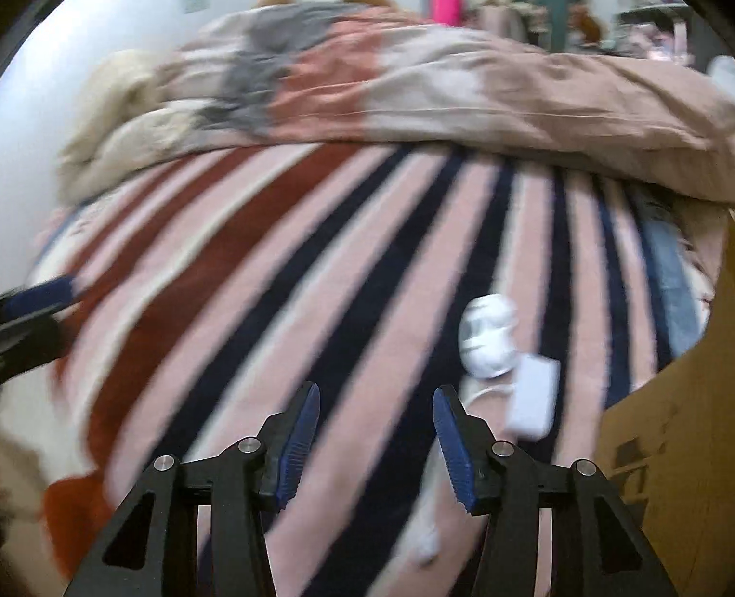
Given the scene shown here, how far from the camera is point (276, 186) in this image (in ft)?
1.043

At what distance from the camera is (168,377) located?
7.10 inches

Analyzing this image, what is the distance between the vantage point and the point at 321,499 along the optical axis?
136 mm

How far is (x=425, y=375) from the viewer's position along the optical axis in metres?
0.178

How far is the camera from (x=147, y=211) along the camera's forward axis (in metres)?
0.328

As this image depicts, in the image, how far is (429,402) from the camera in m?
0.168

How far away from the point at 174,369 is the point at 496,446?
215mm

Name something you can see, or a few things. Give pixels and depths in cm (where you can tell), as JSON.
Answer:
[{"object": "white rectangular charger block", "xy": [534, 402], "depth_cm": 14.9}, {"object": "cardboard box", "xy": [686, 445]}, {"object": "striped blanket", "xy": [286, 286], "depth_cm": 22.6}]

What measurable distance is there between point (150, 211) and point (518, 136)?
498 mm

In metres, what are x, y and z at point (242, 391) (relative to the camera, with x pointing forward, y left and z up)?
(0.176, 0.082, -0.060)

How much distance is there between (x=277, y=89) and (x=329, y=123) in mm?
120

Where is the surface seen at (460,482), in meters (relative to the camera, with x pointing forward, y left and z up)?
(0.070, -0.026, -0.052)

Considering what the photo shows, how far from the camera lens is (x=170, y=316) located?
0.214 m

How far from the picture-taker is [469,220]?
26.3 cm

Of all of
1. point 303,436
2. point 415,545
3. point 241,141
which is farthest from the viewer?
point 241,141

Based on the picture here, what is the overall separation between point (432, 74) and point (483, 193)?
186 mm

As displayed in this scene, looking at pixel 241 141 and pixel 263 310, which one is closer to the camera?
pixel 263 310

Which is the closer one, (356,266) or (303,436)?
(303,436)
